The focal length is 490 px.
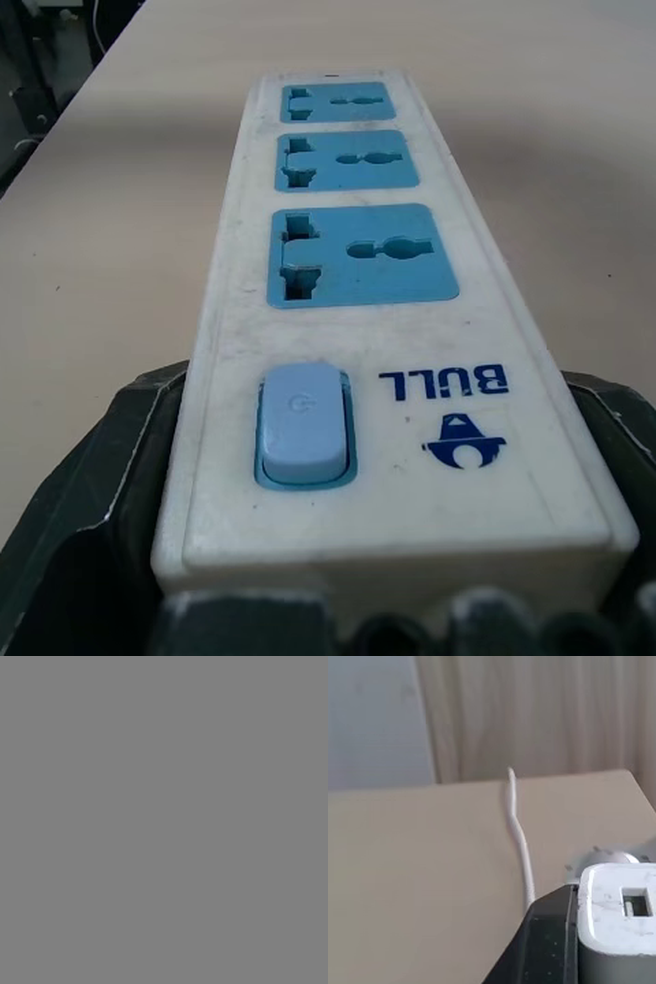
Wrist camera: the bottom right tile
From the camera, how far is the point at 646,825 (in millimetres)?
513

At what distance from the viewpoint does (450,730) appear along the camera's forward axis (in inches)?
54.91

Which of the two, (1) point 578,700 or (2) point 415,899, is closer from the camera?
(2) point 415,899

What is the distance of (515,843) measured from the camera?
51.3 cm

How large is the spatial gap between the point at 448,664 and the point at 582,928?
1.31 meters

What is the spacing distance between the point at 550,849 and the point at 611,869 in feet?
1.29

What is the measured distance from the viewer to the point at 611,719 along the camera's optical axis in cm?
131.4

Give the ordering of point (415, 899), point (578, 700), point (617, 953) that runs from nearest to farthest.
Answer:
point (617, 953) → point (415, 899) → point (578, 700)

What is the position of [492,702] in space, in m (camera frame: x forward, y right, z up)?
(1.324, 0.005, 0.305)

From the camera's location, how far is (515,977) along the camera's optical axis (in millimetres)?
68

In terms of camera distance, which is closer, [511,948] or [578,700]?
[511,948]

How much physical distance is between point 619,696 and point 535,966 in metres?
1.30

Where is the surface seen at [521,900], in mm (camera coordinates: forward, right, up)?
(410, 25, -68)

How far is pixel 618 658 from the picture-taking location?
4.075 ft

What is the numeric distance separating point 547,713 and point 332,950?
1.04 metres

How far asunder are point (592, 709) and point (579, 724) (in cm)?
5.3

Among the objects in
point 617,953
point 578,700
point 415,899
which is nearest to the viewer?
point 617,953

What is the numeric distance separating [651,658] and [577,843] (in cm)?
92.7

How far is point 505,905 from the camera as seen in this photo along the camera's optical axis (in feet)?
1.33

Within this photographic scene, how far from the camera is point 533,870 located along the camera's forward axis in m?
0.46

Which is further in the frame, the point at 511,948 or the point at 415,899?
the point at 415,899

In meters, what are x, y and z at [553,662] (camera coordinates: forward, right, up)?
(1.267, 0.159, 0.398)

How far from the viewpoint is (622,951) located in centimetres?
7.5
